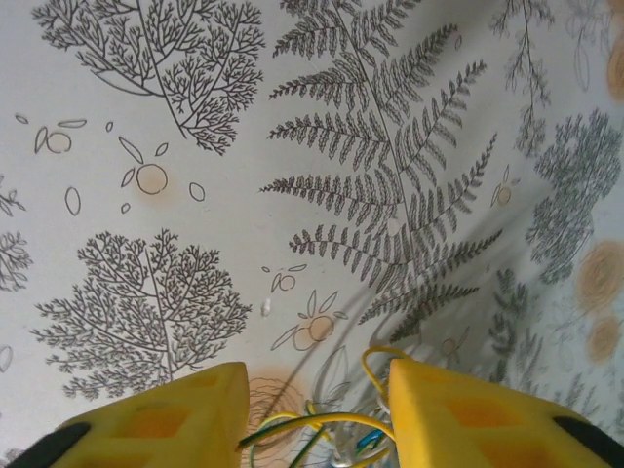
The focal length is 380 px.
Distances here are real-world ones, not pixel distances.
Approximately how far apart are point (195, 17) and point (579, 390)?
0.887 ft

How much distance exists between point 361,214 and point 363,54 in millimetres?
57

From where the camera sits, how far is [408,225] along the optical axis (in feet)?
0.501

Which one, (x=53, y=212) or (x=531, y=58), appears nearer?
(x=53, y=212)

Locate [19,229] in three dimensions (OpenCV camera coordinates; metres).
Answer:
(-0.083, -0.001, 0.106)

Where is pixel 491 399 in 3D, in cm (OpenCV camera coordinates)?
(3.3, 3.1, 7.1)

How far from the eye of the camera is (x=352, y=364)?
0.157 meters

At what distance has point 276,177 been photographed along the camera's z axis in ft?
0.425

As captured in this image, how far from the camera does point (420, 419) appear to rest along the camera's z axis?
6.8 cm

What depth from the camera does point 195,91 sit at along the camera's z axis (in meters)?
0.115

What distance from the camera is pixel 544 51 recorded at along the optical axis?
0.525ft

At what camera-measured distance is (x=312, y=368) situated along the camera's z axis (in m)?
0.150

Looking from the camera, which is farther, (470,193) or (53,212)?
(470,193)

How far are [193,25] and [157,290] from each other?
3.21 inches

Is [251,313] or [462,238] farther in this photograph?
[462,238]

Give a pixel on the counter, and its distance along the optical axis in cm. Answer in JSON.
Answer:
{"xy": [195, 146], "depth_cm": 11.8}

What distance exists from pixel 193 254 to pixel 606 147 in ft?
0.659

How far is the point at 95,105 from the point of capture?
0.348 ft

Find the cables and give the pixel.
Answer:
(322,426)
